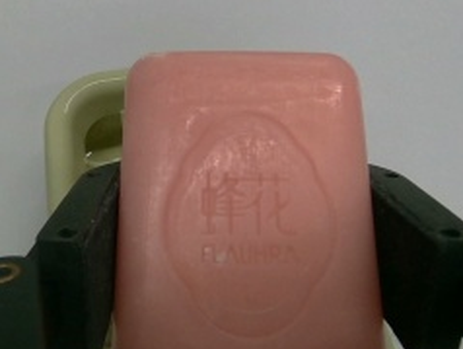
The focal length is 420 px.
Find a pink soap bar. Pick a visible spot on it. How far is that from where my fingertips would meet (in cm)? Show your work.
Where the fingertips would meet: pixel (228, 198), depth ≈ 11.4 cm
Pink soap bar: pixel (248, 309), depth ≈ 7.4 cm
Ahead = object depth − fingertip depth = 7.4 − 11.4 = -4.0 cm
Right of the fingertips ≈ 0.0 cm
Down from the fingertips ≈ 1.7 cm
Distance = √(ahead² + right² + down²) = √((-4.0)² + 0.0² + 1.7²) = 4.3 cm
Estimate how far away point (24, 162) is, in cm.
16.1
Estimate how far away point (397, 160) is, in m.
0.17
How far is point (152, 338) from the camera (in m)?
0.07
